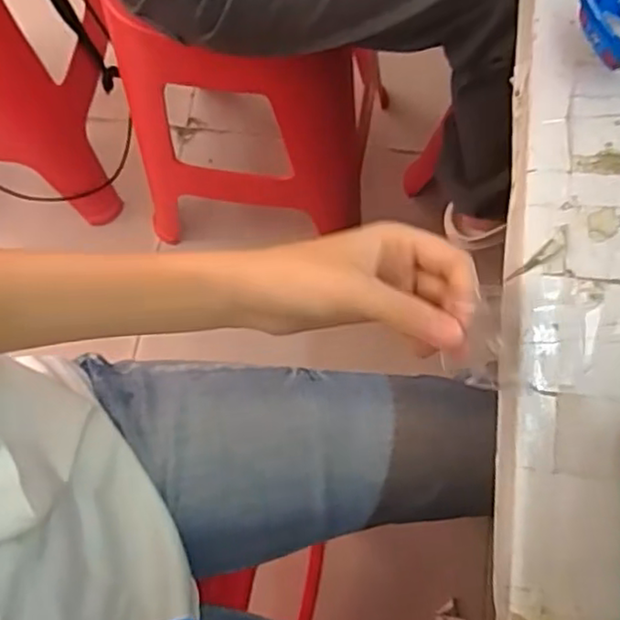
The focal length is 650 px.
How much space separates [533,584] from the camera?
283 mm

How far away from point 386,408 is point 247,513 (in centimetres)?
13.2

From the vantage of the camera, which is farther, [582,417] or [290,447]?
[290,447]

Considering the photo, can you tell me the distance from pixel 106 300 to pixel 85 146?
857mm

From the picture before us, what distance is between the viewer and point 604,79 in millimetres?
359

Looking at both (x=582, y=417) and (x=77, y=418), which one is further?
(x=77, y=418)

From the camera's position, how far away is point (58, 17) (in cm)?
95.3

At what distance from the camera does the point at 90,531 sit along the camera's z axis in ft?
1.34

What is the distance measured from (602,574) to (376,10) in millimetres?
496

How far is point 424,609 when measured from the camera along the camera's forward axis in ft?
3.12

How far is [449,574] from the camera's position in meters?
0.97

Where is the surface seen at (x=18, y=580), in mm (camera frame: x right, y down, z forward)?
(-151, 141, 343)

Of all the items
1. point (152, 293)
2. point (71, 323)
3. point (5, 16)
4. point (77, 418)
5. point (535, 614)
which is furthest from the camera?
point (5, 16)

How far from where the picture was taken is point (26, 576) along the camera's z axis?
346mm

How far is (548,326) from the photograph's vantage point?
319mm

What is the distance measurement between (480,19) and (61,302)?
1.462ft

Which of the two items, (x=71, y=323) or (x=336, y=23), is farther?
(x=336, y=23)

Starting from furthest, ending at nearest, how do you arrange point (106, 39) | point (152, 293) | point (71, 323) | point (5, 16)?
point (106, 39)
point (5, 16)
point (71, 323)
point (152, 293)

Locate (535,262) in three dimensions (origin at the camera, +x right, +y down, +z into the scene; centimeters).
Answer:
(11.7, -2.4, 32.8)

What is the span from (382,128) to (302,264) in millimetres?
994

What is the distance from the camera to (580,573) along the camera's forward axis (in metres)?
0.28

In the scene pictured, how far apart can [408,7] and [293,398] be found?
35.9 cm

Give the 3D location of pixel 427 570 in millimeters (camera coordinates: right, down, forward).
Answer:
(181, 398, 975)
